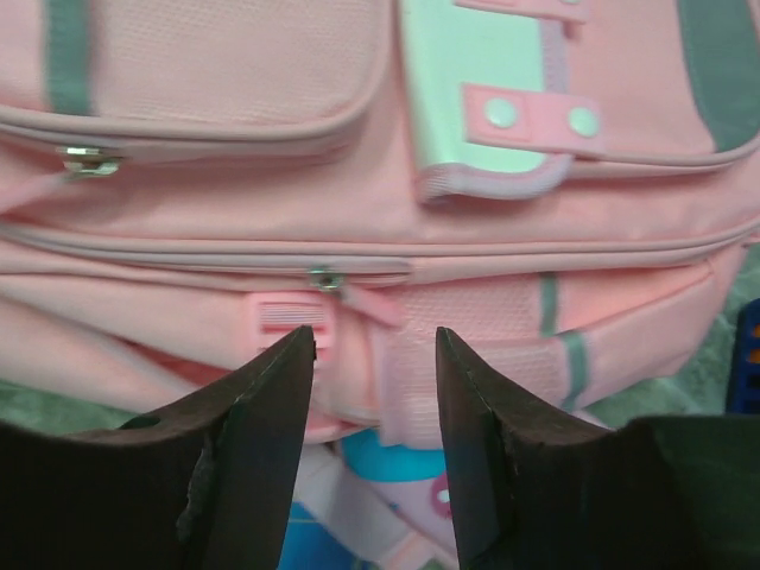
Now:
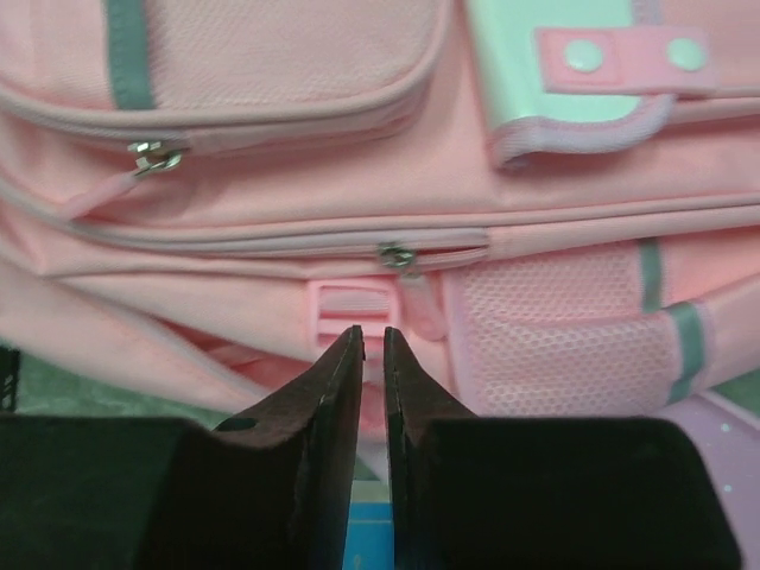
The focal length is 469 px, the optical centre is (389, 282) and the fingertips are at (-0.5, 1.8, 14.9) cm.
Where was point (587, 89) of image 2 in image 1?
[502, 143]
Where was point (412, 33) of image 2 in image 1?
[352, 72]
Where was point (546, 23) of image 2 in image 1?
[471, 79]
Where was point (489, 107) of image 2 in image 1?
[418, 148]
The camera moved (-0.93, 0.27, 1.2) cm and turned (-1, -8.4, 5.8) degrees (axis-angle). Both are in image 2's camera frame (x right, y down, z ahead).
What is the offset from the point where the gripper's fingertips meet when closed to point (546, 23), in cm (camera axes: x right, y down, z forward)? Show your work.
In image 1: (471, 79)
Lens distortion: small
Without the rotation = (471, 79) rotated by (1, 8.4, -5.8) degrees = (522, 51)
Shift in y = 51 - 23 = 28 px
Pixels from centre = 51 - 282 = -231 px
Depth = (focal length * move down - pixels from centre * move ahead) / shift = (469 * 0.27 - (-231) * 1.2) / 28 = (126.63 - (-277.2)) / 28 = 403.83 / 28 = 14.4 cm
Right of the camera ≈ 4.9 cm
Down from the camera ≈ -8.1 cm
Offset = (right, down, depth) - fingertips = (4.9, -8.1, 14.4) - (-0.5, 1.8, 14.9) = (5.4, -9.9, -0.5) cm
Would closing now pinch that exact spot? no
